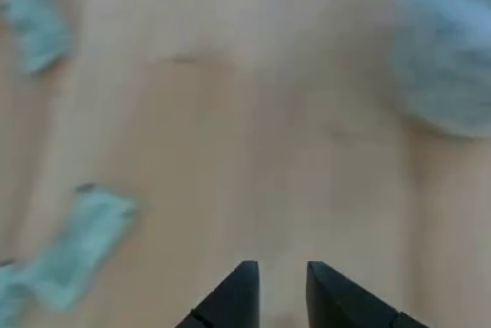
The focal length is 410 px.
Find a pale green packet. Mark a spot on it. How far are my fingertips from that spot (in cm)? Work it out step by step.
Where the fingertips would meet: pixel (291, 284), depth ≈ 10.9 cm
Pale green packet: pixel (57, 274), depth ≈ 18.3 cm
Forward = object depth - fingertip depth = 18.3 - 10.9 = 7.4 cm
Right of the fingertips ≈ -9.7 cm
Down from the fingertips ≈ 0.9 cm
Straight-line distance = √(forward² + right² + down²) = √(7.4² + (-9.7)² + 0.9²) = 12.2 cm
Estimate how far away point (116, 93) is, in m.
0.214
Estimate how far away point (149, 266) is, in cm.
18.8
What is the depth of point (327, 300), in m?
0.085
